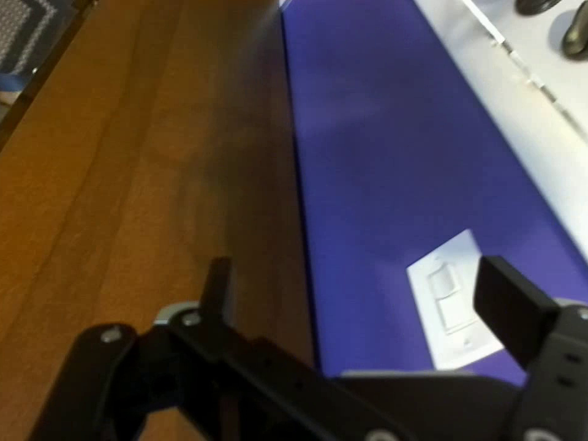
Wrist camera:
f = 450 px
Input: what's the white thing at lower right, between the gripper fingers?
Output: a light switch
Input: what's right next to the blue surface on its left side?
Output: A brown wooden panel is next to the blue surface.
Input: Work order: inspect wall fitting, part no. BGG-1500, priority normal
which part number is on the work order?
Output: BGG-1500
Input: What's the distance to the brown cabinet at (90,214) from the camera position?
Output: 45.1 cm or so.
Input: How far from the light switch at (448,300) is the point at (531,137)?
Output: My estimate is 16.8 cm.
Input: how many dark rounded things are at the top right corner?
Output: There are two.
